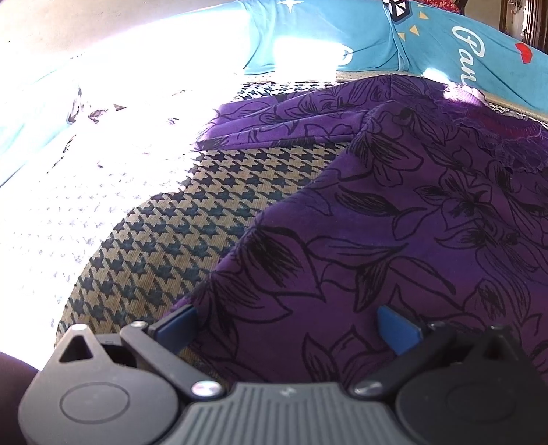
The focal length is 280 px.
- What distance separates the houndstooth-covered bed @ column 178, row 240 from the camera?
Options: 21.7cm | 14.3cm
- 21.7cm
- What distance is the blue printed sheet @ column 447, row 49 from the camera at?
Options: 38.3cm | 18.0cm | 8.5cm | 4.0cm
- 38.3cm
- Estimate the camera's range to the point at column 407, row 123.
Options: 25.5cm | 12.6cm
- 25.5cm
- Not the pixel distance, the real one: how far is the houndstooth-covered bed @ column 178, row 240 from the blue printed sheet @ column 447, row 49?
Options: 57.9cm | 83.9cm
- 57.9cm
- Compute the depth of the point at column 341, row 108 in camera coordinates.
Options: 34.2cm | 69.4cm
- 34.2cm
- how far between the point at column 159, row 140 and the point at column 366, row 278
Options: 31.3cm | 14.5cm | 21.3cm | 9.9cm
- 31.3cm
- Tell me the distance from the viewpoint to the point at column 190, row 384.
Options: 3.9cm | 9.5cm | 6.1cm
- 6.1cm
